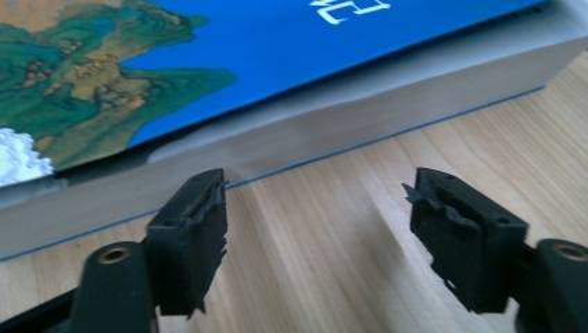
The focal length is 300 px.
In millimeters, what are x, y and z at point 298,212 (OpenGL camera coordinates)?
(2, -18, -116)

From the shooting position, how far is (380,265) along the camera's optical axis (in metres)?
0.109

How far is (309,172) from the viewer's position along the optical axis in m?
0.122

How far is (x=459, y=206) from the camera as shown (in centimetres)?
7.4

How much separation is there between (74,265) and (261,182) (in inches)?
2.86

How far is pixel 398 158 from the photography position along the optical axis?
126mm

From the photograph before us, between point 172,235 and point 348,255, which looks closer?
point 172,235

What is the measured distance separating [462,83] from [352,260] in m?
0.082

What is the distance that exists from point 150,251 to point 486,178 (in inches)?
4.93

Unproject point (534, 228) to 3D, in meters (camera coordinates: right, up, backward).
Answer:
(0.093, -0.024, -0.115)

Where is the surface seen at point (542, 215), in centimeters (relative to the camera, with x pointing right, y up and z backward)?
(9.8, -1.9, -11.7)

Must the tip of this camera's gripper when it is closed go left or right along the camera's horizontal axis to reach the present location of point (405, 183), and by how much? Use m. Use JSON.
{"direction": "right", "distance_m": 0.036}

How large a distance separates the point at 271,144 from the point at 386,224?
0.053m

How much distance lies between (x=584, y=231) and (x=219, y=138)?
0.140m

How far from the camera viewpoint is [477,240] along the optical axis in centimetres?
6.6

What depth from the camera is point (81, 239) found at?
0.106 metres

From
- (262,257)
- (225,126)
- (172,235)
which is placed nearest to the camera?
(172,235)

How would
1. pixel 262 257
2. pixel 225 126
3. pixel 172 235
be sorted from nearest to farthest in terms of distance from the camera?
pixel 172 235 → pixel 225 126 → pixel 262 257

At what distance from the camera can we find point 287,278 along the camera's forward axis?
10.6 centimetres

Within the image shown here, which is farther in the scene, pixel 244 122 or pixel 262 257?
pixel 262 257

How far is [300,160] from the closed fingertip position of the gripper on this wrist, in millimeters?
15

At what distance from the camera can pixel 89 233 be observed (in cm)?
10.1

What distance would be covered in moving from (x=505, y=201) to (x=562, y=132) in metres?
0.047

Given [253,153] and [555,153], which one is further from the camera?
[555,153]

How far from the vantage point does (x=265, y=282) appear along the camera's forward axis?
0.106 meters

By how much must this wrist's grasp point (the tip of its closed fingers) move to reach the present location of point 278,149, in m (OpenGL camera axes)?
(-0.015, 0.013, -0.001)

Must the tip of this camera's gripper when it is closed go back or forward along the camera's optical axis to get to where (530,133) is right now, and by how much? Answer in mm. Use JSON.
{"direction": "forward", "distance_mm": 20}
